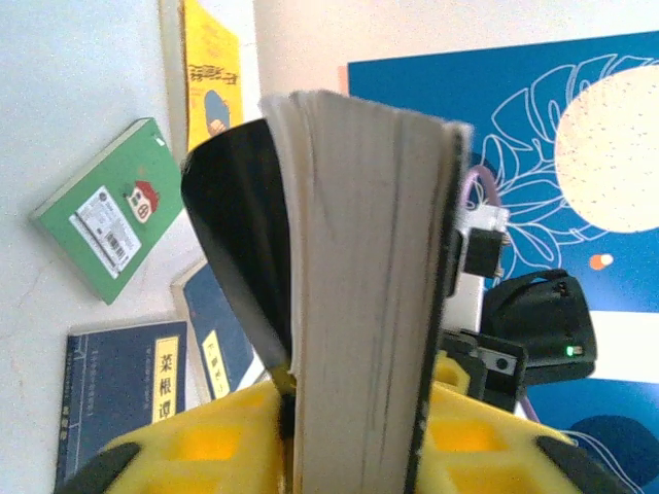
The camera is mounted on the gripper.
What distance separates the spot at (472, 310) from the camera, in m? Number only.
0.22
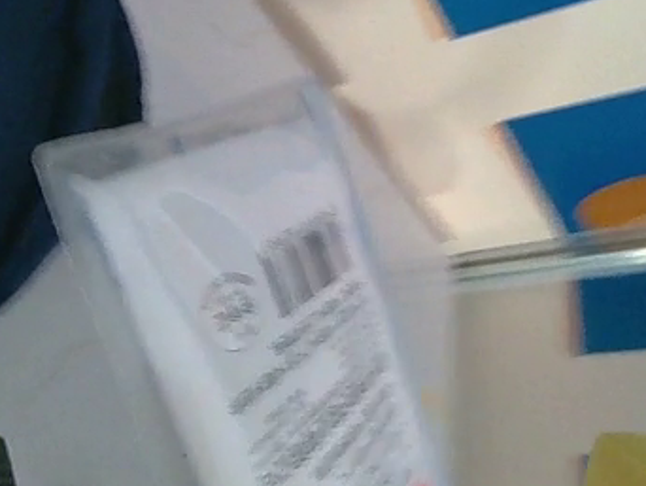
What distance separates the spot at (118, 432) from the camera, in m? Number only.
0.40
